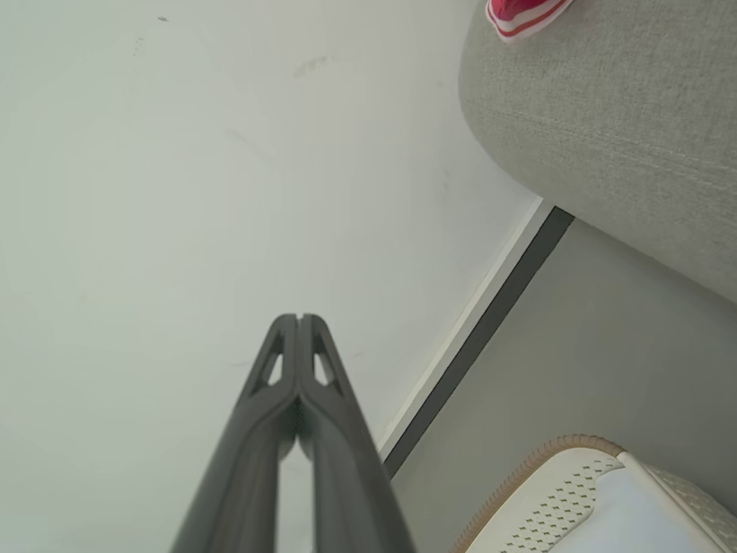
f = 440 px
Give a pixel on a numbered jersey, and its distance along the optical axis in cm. Not found.
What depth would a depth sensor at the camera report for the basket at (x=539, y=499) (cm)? 45.5 cm.
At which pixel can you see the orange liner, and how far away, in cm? No orange liner in view.
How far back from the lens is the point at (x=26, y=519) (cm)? 68.6 cm.
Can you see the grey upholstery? Yes.
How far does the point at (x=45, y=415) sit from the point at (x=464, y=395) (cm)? 69.1 cm.
